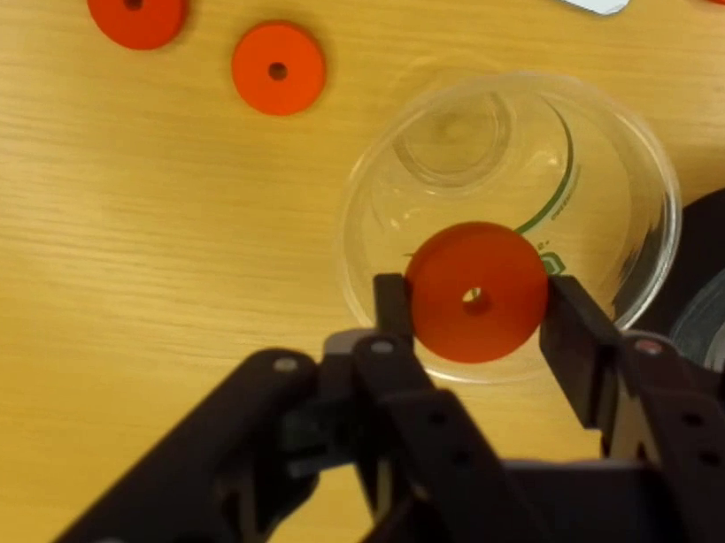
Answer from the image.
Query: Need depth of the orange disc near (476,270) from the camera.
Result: 15.7 cm
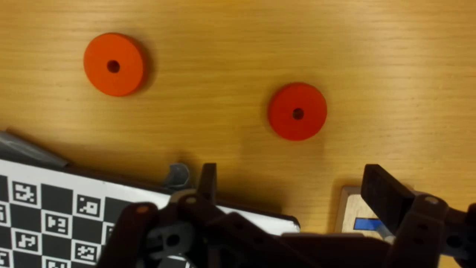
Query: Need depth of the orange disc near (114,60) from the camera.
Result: 16.3 cm
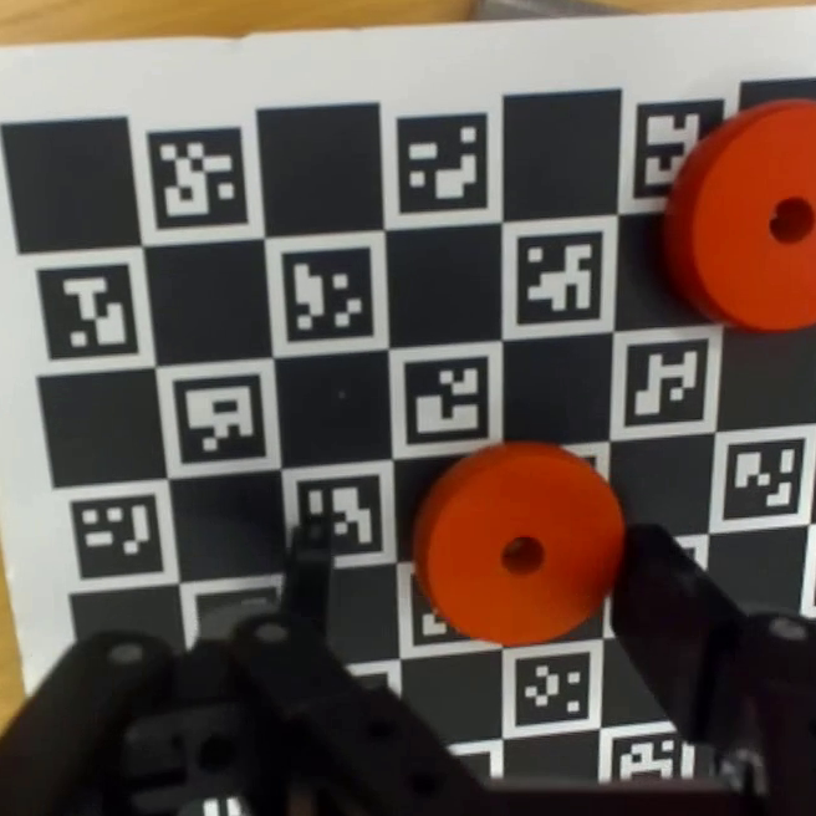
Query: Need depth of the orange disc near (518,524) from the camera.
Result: 15.7 cm
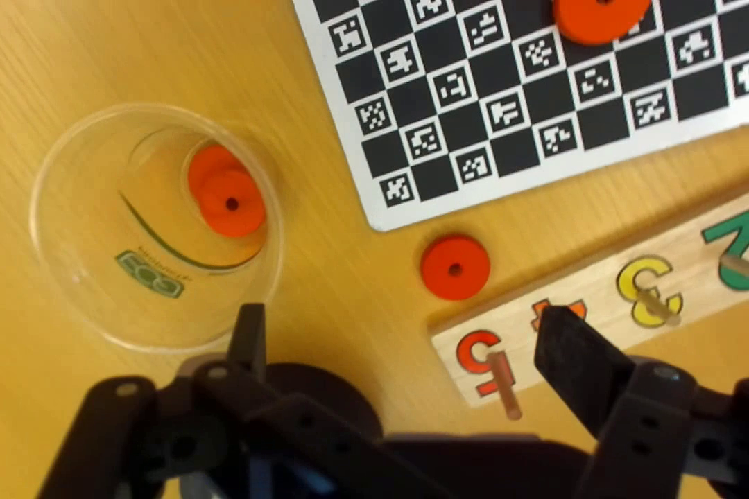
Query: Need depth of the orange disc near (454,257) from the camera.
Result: 27.3 cm
